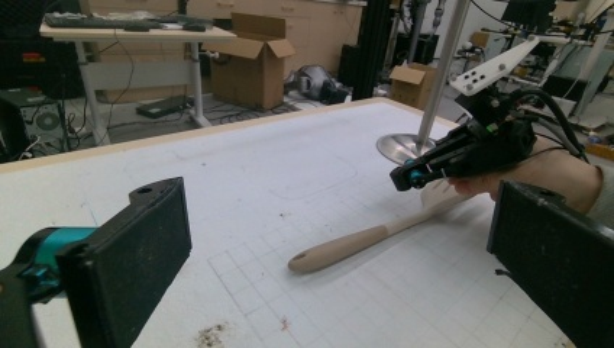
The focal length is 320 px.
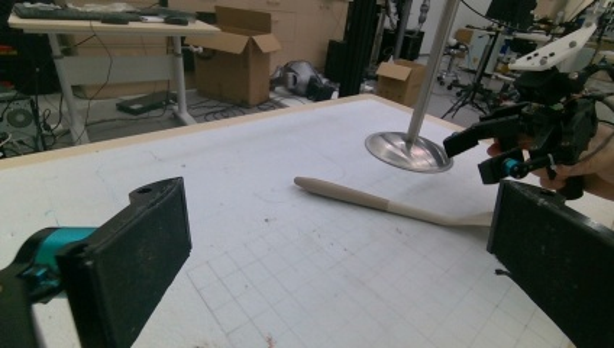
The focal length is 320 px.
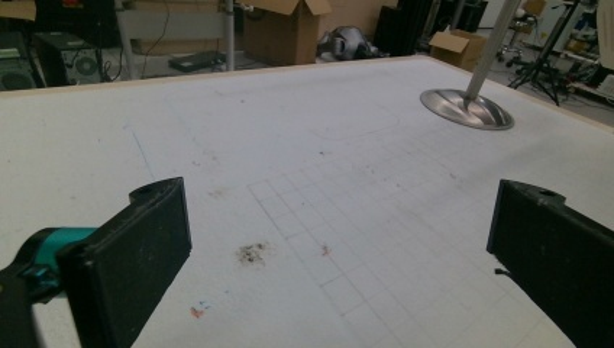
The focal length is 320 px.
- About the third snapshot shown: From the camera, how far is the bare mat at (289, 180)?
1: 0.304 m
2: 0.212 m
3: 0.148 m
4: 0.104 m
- 1
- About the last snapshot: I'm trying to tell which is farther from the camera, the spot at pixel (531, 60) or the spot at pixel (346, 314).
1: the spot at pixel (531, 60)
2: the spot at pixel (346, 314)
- 1
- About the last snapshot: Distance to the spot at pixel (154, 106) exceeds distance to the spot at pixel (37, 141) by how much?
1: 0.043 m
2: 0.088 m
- 2
